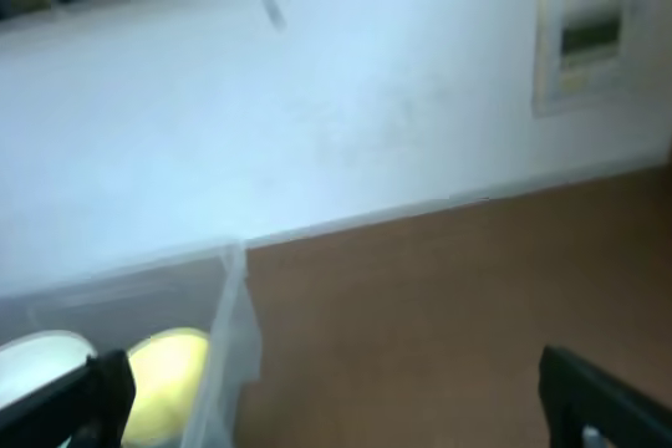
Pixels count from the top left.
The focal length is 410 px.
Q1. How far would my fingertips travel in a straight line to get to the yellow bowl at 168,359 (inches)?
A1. 15.5 inches.

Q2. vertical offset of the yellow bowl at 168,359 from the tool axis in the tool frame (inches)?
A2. Down: 9.5 inches.

